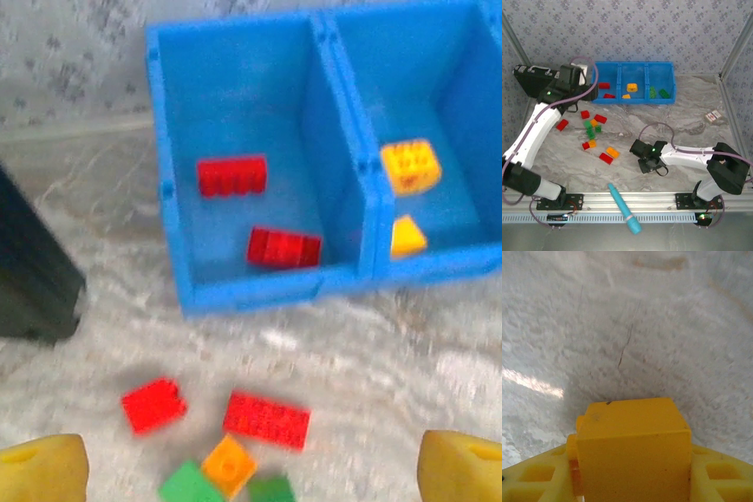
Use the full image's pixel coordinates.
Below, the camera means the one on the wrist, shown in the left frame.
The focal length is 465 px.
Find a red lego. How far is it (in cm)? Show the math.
Pixel: (267, 418)
Edge pixels: (227, 410), (306, 431)
Apparent span = sqrt((306 - 227)^2 + (431 - 410)^2) = 82 px
Real span ≈ 6.2 cm
Distance from the camera = focal length * real span / apparent span = 465 * 6.2 / 82 = 35.2 cm
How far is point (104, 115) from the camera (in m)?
0.50
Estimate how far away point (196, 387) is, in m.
0.39
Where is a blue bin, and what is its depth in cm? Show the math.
Pixel: (251, 287)
Edge pixels: (159, 172), (359, 152)
Apparent span = sqrt((359 - 159)^2 + (172 - 152)^2) = 201 px
Real span ≈ 14.7 cm
Distance from the camera = focal length * real span / apparent span = 465 * 14.7 / 201 = 34.0 cm
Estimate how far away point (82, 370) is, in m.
0.39
